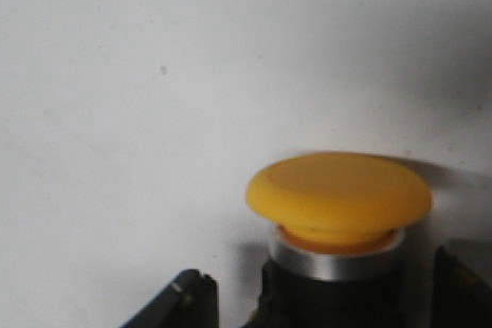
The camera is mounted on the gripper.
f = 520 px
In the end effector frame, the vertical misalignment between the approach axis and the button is 0.031 m up.
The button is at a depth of 0.094 m.
